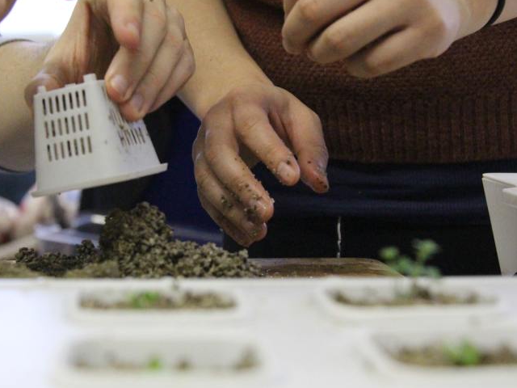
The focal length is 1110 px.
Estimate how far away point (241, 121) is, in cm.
69.1
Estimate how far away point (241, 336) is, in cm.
48.2
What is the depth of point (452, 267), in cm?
75.8
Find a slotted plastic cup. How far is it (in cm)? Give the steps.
Pixel: (87, 141)
Edges: (35, 119), (163, 170)
Size in the image = sqrt((163 - 35)^2 + (170 - 119)^2) = 138 px
Real size ≈ 7.7 cm
Depth = focal length * real size / size in the image = 1110 * 7.7 / 138 = 61.9 cm
